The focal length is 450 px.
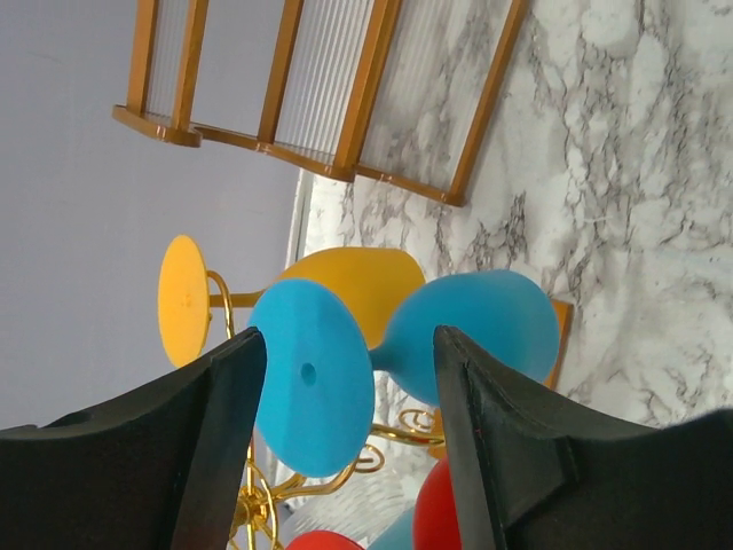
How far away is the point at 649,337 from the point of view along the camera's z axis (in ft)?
1.275

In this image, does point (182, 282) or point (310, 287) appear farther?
point (182, 282)

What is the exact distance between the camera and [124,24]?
1.591 feet

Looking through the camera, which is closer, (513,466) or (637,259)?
(513,466)

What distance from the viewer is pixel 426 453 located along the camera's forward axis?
1.813ft

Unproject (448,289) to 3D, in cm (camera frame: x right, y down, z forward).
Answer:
(3.9, 0.4, 22.8)

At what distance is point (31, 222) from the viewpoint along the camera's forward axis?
1.536 ft

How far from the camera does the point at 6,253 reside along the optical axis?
0.459 m

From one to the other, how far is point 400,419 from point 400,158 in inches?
12.76

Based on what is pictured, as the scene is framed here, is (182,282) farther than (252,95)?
No

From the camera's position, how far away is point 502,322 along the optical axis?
22.4 centimetres

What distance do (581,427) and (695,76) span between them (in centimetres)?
41.7

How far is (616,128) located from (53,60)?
55.1 centimetres

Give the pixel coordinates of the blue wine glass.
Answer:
[395,344]

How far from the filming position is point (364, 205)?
0.604 meters

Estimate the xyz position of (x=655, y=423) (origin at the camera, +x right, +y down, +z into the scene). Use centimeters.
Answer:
(24.9, 12.4, 38.8)

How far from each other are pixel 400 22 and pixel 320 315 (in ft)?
1.673

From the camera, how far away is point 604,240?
0.410 metres
